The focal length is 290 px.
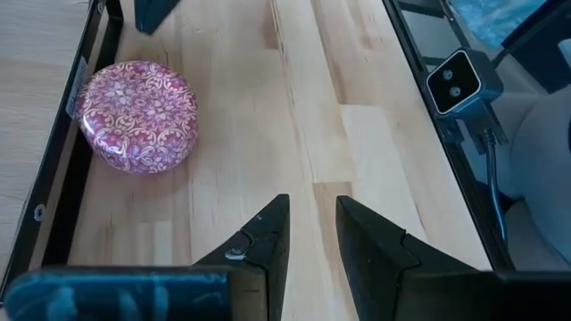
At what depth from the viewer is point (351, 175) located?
22.5cm

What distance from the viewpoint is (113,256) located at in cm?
15.6

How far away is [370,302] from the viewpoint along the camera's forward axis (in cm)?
7.5

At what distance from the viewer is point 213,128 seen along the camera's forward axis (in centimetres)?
20.9

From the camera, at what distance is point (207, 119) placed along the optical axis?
21.1cm

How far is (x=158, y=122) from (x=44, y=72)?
0.105 m

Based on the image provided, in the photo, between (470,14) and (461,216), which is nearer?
(461,216)

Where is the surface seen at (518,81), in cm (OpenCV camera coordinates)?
(108.4, -38.4, 133.9)

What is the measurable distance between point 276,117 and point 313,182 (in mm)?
60

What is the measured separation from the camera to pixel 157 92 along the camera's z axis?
0.166 m

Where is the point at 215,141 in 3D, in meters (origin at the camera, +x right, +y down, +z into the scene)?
(-0.051, -0.016, 0.205)

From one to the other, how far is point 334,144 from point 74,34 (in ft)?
0.694

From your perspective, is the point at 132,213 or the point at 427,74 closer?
the point at 132,213

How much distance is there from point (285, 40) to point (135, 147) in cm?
18.0

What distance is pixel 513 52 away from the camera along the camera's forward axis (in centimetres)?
134.3

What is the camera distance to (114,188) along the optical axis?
0.172m

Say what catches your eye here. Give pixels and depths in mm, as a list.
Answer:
- lone pink holder [136,113]: 157 mm

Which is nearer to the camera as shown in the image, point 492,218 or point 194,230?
point 194,230
